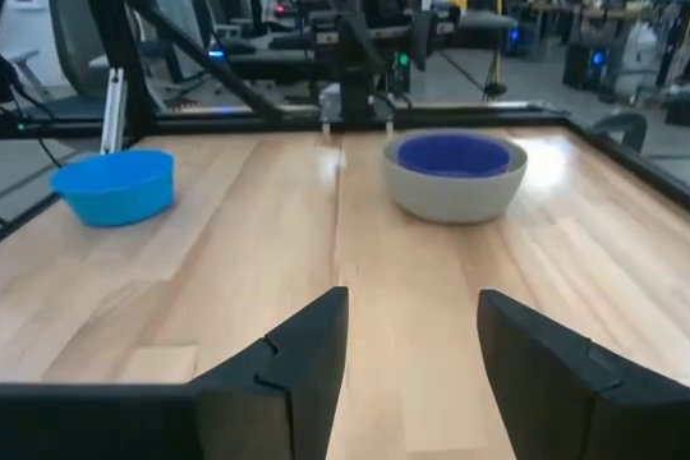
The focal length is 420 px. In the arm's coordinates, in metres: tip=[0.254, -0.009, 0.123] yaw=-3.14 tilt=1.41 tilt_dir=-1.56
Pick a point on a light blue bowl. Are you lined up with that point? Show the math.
Light blue bowl: pixel (123, 192)
Where the gripper would land if lowered straight down: below the image
Gap right in the image ≈ -0.277 m
Gap up in the image ≈ 0.294 m
Image right, in the arm's axes = (cos(yaw), sin(yaw)) = (cos(-3.14), sin(-3.14)) = (-1.000, -0.002)
Image up, in the arm's axes = (-sin(yaw), cos(yaw)) = (0.002, -1.000)
Move = gap right × image right + gap up × image up = -0.277 × (-1.000, -0.002) + 0.294 × (0.002, -1.000) = (0.278, -0.293) m
Goal = tip + move = (0.254, -0.009) + (0.278, -0.293) = (0.532, -0.302) m
Length of the move = √(0.278² + (-0.293)²) = 0.404 m
Lined up (within 0.02 m)? 0.404 ≥ 0.02, so no
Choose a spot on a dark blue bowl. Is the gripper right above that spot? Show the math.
Dark blue bowl: pixel (450, 155)
Where the gripper would land if lowered straight down: below the image
Gap right in the image ≈ 0.069 m
Gap up in the image ≈ 0.409 m
Image right, in the arm's axes = (cos(yaw), sin(yaw)) = (cos(-3.14), sin(-3.14)) = (-1.000, -0.002)
Image up, in the arm's axes = (-sin(yaw), cos(yaw)) = (0.002, -1.000)
Move = gap right × image right + gap up × image up = 0.069 × (-1.000, -0.002) + 0.409 × (0.002, -1.000) = (-0.068, -0.409) m
Goal = tip + move = (0.254, -0.009) + (-0.068, -0.409) = (0.186, -0.418) m
Length of the move = √((-0.068)² + (-0.409)²) = 0.415 m
Lined up (within 0.02 m)? 0.415 ≥ 0.02, so no
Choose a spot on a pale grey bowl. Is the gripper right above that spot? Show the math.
Pale grey bowl: pixel (446, 199)
Where the gripper would land if lowered straight down: below the image
Gap right in the image ≈ 0.051 m
Gap up in the image ≈ 0.301 m
Image right, in the arm's axes = (cos(yaw), sin(yaw)) = (cos(-3.14), sin(-3.14)) = (-1.000, -0.002)
Image up, in the arm's axes = (-sin(yaw), cos(yaw)) = (0.002, -1.000)
Move = gap right × image right + gap up × image up = 0.051 × (-1.000, -0.002) + 0.301 × (0.002, -1.000) = (-0.050, -0.301) m
Goal = tip + move = (0.254, -0.009) + (-0.050, -0.301) = (0.204, -0.310) m
Length of the move = √((-0.050)² + (-0.301)²) = 0.305 m
Lined up (within 0.02 m)? 0.305 ≥ 0.02, so no
